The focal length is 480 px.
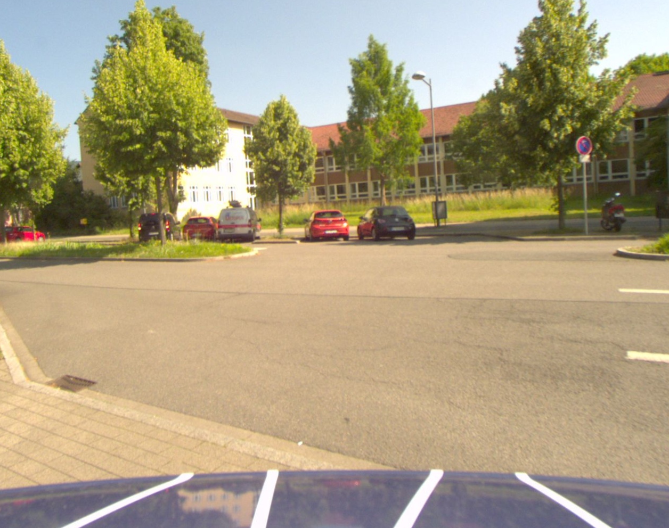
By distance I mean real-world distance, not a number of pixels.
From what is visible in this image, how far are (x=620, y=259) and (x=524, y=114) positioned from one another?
296 inches

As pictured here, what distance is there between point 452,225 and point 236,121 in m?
40.7

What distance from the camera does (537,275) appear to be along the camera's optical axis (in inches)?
385

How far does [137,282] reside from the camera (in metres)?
11.8

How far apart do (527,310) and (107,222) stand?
4286cm

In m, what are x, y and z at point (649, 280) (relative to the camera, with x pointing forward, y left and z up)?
(8.75, -5.06, -0.24)

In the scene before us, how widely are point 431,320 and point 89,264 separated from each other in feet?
44.7

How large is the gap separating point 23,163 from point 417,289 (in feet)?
63.3

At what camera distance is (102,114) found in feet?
47.2

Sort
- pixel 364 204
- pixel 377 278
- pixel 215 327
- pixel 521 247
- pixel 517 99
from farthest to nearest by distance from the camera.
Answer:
pixel 364 204 → pixel 517 99 → pixel 521 247 → pixel 377 278 → pixel 215 327

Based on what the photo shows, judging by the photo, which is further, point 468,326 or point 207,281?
point 207,281

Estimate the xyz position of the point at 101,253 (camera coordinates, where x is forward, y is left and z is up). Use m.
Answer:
(17.59, 9.01, 0.41)

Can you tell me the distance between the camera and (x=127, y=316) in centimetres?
817

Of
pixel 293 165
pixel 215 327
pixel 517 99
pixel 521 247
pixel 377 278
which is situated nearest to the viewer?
pixel 215 327

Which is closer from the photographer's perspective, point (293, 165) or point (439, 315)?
point (439, 315)

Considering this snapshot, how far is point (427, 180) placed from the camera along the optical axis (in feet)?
183

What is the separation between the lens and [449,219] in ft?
92.5

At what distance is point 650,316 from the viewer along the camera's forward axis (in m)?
6.64

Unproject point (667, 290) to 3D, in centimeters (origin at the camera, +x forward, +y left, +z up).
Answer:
(800, -487, -37)

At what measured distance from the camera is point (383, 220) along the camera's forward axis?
1970 centimetres

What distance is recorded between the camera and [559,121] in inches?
653

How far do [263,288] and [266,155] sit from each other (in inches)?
554

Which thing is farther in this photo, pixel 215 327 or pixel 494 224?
pixel 494 224
